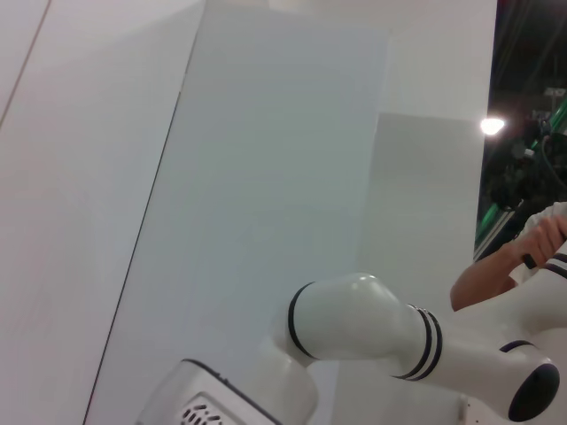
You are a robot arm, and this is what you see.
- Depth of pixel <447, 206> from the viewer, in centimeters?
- That's 196.4 cm.
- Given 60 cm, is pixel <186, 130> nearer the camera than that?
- no
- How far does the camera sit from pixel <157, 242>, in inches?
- Estimated at 40.0 in.
